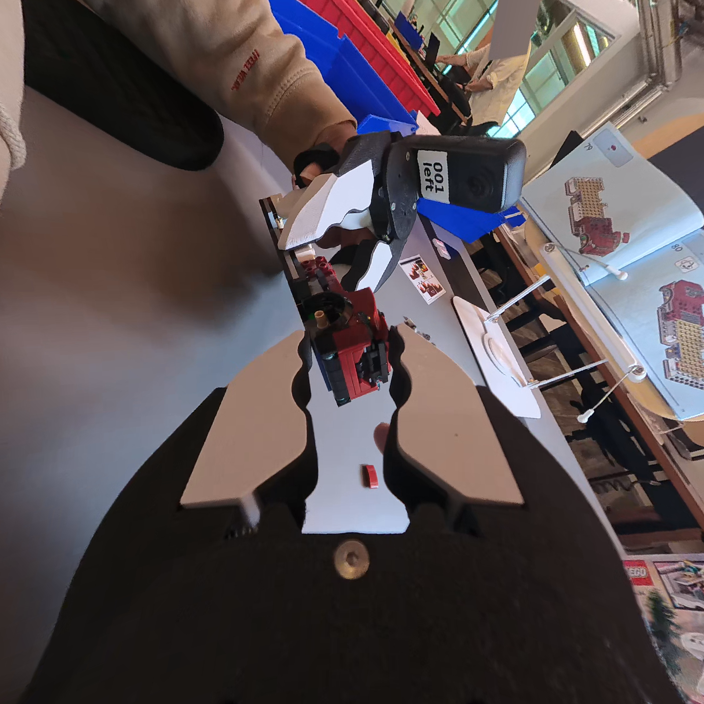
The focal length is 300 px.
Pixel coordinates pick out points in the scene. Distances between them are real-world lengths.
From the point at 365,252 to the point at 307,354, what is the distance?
14.3cm

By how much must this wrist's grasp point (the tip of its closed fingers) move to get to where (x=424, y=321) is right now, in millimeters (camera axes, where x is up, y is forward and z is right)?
(36, 276, 103)

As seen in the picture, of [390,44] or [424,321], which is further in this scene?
[390,44]

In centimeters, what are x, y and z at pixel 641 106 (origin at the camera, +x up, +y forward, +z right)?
(309.0, 371.2, 364.3)

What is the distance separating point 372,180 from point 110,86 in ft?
0.725

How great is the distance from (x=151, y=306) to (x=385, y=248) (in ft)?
0.570

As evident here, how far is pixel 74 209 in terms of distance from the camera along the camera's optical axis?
0.187 metres

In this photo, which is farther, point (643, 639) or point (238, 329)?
point (238, 329)

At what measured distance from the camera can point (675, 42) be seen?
122.35 inches

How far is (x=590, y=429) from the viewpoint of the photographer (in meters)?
1.828

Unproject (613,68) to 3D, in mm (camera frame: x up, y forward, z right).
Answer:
(3511, 3661, 3243)

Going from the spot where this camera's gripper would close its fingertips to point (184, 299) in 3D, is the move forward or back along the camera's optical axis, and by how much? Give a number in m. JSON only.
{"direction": "forward", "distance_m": 0.061}

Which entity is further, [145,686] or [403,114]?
[403,114]

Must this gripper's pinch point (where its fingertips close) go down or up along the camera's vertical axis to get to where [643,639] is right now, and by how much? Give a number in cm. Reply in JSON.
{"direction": "down", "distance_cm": 5.1}

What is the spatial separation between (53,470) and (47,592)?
0.148 feet

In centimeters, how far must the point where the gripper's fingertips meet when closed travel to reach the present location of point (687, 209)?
46.0

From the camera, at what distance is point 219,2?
0.777 ft

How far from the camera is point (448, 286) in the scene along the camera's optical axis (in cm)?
55.3

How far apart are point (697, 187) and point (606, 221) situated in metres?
0.095

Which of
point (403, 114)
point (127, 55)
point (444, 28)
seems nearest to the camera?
point (127, 55)

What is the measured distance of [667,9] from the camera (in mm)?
2903

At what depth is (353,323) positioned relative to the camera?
13.7cm

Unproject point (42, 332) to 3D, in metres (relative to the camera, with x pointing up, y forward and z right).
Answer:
(0.010, 0.148, -0.155)

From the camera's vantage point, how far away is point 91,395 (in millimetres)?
148

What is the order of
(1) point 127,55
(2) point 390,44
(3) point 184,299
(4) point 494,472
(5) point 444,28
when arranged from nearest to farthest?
(4) point 494,472 → (3) point 184,299 → (1) point 127,55 → (2) point 390,44 → (5) point 444,28

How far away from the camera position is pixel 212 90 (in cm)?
26.7

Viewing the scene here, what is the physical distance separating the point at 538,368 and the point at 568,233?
330.8 cm
